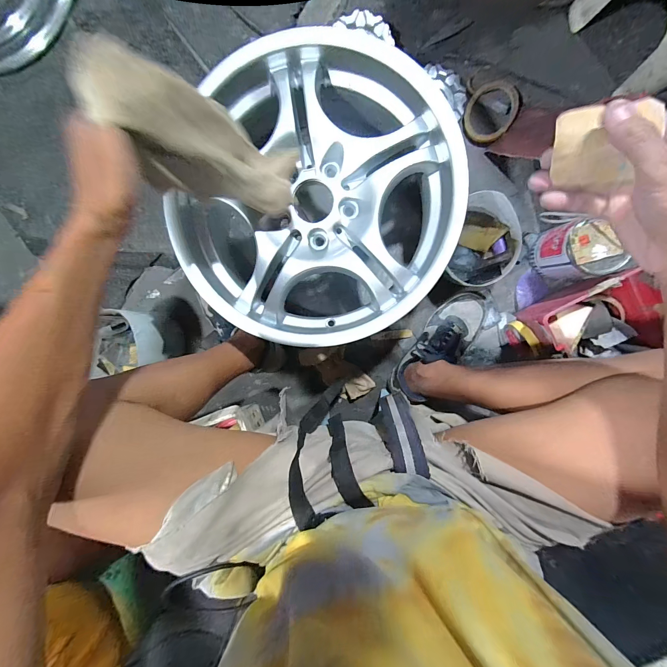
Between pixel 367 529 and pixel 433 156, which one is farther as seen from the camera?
pixel 433 156

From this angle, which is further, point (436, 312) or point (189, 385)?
point (436, 312)

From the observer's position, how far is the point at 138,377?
1.289ft

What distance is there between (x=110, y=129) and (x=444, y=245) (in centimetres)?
42.2

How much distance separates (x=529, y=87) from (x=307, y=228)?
0.521 meters

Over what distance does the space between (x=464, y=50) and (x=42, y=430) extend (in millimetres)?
869

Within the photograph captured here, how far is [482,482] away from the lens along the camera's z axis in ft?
1.209

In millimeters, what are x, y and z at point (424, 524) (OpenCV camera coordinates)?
(81, 171, 272)

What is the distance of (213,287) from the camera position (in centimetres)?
51.2

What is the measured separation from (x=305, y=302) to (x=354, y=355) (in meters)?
0.168

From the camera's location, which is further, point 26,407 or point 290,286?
point 290,286

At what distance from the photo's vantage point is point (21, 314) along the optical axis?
228mm

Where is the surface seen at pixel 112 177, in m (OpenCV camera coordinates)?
(-0.198, -0.139, 0.272)

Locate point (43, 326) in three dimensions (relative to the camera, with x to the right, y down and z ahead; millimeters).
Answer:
(-227, -6, 239)

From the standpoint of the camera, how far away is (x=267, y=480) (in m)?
0.387

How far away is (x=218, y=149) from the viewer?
0.366 meters

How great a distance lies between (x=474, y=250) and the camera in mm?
617

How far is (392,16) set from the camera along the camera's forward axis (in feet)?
1.977

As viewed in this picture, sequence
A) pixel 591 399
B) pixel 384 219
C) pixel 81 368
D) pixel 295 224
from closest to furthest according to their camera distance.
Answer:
pixel 81 368 → pixel 591 399 → pixel 295 224 → pixel 384 219

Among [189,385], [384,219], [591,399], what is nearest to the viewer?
[591,399]

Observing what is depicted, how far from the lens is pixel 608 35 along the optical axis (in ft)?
1.826

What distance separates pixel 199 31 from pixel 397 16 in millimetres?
414

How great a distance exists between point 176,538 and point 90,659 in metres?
0.507
